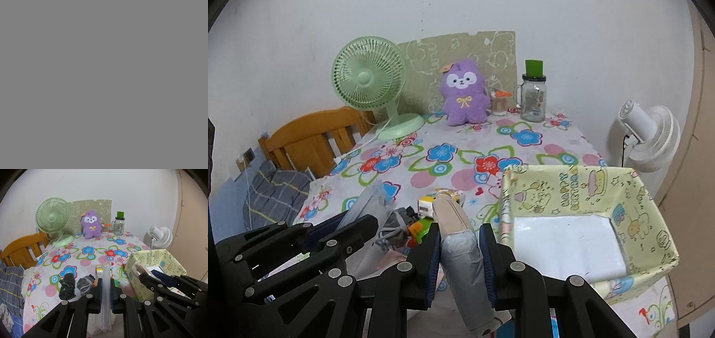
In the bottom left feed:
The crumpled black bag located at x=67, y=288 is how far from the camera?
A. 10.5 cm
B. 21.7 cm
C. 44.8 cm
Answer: B. 21.7 cm
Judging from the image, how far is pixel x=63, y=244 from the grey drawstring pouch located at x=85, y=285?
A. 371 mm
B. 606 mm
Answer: A. 371 mm
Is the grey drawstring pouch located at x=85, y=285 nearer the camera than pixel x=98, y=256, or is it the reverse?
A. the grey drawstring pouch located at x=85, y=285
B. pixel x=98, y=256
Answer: A. the grey drawstring pouch located at x=85, y=285
